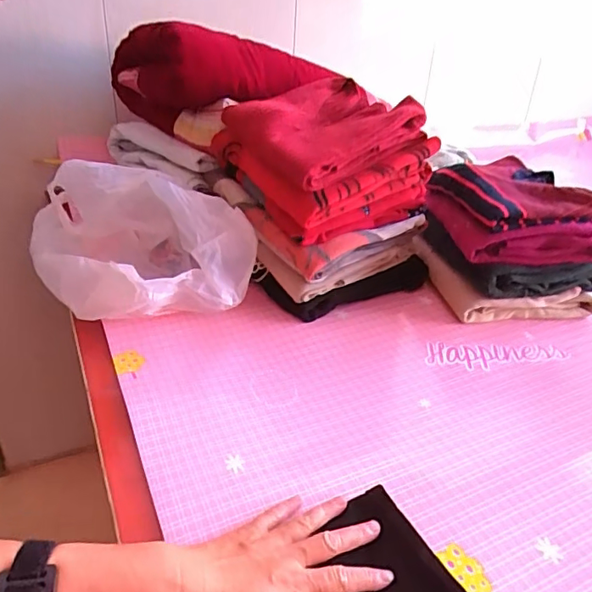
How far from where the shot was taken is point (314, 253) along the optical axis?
66.1cm

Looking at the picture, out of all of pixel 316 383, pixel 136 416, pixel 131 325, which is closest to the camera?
pixel 136 416

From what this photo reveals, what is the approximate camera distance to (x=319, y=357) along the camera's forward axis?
664mm

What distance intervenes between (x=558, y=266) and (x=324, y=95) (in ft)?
1.353

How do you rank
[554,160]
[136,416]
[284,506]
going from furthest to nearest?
[554,160] → [136,416] → [284,506]

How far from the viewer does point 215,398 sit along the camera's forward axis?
23.31 inches

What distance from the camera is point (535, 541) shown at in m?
0.457

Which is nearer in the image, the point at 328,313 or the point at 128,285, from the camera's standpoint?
the point at 128,285

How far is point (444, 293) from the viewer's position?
78.1 centimetres

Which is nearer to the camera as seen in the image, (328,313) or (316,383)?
(316,383)

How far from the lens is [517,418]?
0.584 meters

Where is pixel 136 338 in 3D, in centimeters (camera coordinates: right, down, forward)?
(-20.8, 5.6, 68.0)

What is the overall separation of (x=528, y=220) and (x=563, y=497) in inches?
13.83

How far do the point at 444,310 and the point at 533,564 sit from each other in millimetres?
388

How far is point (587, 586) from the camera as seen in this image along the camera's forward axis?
42.7 centimetres

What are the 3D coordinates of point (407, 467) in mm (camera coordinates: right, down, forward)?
(110, 170, 514)

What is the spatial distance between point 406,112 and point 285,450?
0.443 meters

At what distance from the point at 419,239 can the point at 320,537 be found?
21.07 inches

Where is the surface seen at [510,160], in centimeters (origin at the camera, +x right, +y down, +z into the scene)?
(35.7, -22.5, 86.6)

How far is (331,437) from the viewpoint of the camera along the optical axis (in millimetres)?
549

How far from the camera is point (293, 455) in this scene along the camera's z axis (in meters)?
0.527

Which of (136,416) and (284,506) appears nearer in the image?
(284,506)

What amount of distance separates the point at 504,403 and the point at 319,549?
12.01 inches
